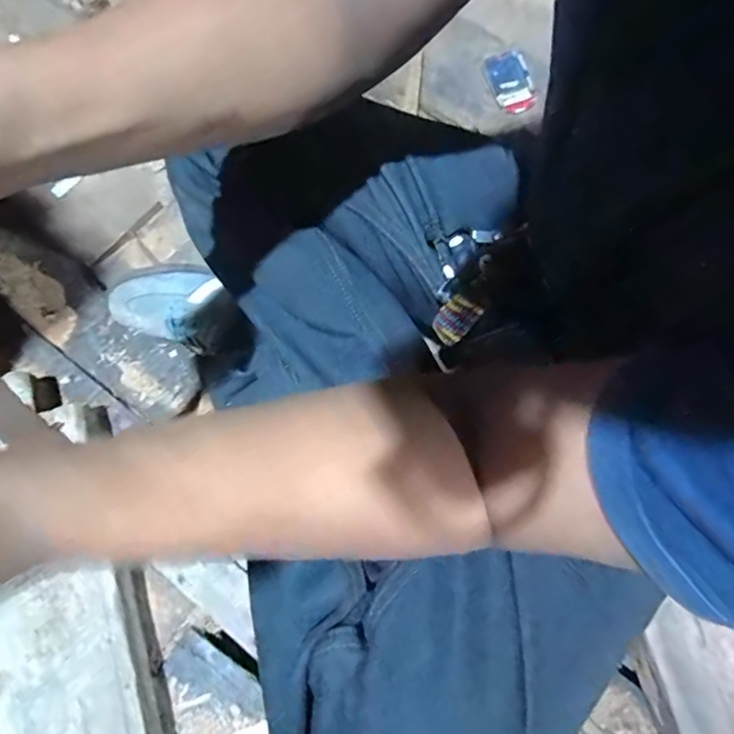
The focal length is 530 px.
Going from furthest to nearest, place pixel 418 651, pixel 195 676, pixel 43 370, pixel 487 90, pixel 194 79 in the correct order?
pixel 487 90, pixel 43 370, pixel 195 676, pixel 418 651, pixel 194 79

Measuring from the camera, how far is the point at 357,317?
471mm

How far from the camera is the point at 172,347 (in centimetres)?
62.6

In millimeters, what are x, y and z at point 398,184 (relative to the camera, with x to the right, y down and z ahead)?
(27, -156, 450)

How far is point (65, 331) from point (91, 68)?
50.1 cm

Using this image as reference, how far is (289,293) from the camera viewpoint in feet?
1.548

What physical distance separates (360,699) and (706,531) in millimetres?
216

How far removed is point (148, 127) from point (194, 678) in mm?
510

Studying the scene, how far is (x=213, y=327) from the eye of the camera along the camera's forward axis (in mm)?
560

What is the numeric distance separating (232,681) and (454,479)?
1.376ft

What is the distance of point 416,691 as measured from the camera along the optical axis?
0.294 meters

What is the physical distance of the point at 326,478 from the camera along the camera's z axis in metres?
0.222

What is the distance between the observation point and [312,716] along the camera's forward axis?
11.42 inches

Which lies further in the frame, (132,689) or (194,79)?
(132,689)

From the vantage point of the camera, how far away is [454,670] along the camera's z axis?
303mm

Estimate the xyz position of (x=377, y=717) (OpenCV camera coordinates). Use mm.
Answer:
(6, 191, 287)

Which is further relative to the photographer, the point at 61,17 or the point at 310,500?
the point at 61,17

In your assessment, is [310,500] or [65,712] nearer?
[310,500]

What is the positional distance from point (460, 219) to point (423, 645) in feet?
1.111

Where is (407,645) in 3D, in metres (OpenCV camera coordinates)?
(0.024, 0.164, 0.310)

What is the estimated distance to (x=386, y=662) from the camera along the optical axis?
0.998 ft

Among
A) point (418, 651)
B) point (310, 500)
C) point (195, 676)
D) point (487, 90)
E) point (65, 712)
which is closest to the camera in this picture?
point (310, 500)

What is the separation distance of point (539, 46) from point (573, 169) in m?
0.423
